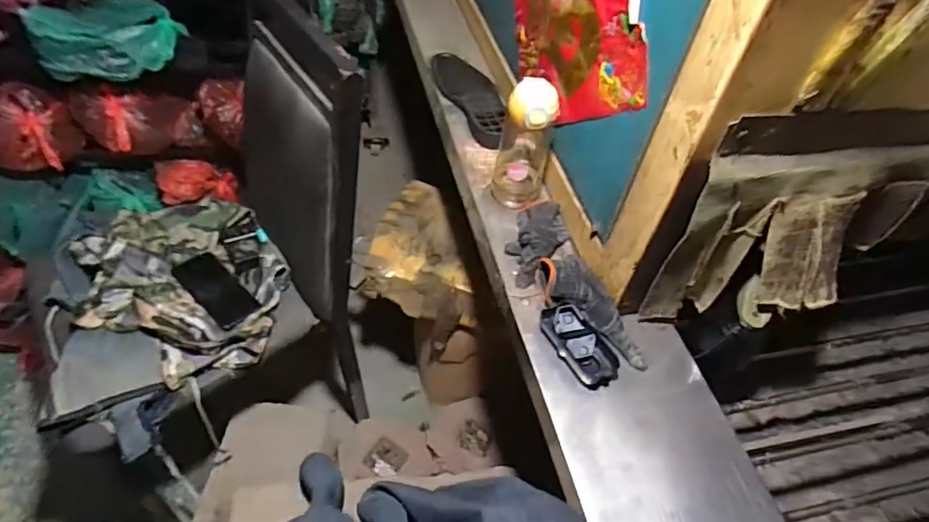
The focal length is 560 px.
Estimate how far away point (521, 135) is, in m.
0.779
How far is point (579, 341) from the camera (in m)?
0.684
